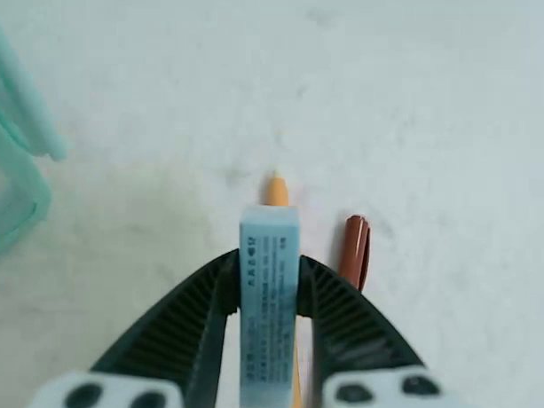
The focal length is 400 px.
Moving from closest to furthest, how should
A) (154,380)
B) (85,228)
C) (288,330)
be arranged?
(154,380), (288,330), (85,228)

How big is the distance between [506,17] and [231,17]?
214mm

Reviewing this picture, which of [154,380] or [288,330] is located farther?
[288,330]

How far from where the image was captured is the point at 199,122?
23.4cm

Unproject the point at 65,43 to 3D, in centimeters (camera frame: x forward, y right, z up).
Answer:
(23.9, -12.1, 9.4)

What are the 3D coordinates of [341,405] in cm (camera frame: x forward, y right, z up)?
(7.3, 1.3, -3.7)

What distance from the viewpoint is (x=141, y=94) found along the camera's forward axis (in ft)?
0.768

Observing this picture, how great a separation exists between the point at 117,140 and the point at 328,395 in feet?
0.619

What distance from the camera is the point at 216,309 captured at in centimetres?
10.8

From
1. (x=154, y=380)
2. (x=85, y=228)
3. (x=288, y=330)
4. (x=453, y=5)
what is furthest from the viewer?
(x=453, y=5)

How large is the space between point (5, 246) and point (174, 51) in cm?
14.2

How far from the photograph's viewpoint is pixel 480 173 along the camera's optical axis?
0.840 ft

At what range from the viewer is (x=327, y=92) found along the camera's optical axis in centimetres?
25.7

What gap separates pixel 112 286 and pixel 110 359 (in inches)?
4.78

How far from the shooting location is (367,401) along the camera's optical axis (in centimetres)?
7.4

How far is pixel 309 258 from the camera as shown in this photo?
0.130 m

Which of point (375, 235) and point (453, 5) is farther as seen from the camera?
point (453, 5)

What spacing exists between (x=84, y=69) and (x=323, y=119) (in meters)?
0.143

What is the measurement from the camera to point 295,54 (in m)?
0.262

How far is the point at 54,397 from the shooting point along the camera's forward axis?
72mm

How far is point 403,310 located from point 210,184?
0.414 ft

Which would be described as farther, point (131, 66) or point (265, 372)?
point (131, 66)

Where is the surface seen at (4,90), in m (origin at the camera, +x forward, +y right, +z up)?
(0.220, -0.144, 0.061)
